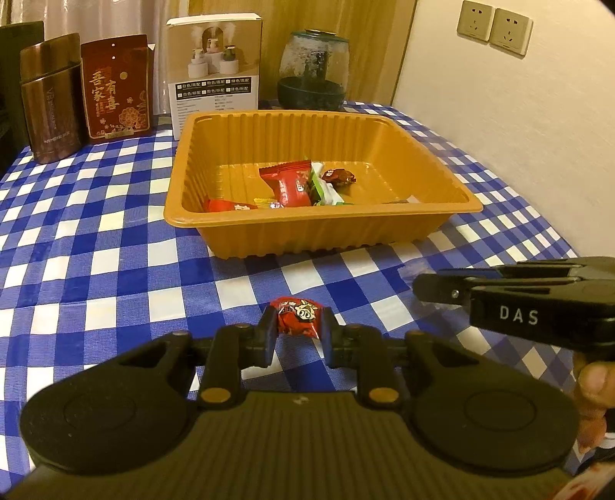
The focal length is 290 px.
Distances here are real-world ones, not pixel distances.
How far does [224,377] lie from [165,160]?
0.351 meters

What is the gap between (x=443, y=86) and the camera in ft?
1.688

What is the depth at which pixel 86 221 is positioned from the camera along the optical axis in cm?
24.1

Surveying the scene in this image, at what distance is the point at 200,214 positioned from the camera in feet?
0.574

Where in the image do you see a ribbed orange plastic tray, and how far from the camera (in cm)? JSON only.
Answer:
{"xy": [308, 231], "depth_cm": 22.0}

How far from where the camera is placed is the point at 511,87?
36.6 centimetres

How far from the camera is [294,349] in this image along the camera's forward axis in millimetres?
185

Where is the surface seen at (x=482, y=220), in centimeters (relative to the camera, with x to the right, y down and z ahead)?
(25.1, -3.1, 33.5)

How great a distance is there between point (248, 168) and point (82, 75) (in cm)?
30.6

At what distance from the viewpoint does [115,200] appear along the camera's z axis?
0.268m

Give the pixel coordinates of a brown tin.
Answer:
(50,100)

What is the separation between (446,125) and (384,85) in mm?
194

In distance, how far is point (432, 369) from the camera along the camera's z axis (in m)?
0.067

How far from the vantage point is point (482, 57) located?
39.5 cm

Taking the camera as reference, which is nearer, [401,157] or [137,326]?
[137,326]

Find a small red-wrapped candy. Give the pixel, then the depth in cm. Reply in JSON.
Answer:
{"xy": [298, 317], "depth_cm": 15.0}

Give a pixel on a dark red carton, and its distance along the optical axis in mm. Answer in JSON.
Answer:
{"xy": [115, 85], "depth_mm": 312}

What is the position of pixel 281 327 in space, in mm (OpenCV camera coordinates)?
(-9, 46, 151)

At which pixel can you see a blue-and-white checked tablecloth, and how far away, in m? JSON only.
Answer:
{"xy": [96, 246], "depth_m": 0.220}

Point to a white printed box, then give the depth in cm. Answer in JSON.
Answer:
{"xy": [215, 65], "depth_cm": 33.4}

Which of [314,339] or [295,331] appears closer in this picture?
[295,331]

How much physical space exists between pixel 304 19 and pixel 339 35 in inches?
3.63

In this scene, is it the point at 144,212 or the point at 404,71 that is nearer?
the point at 144,212
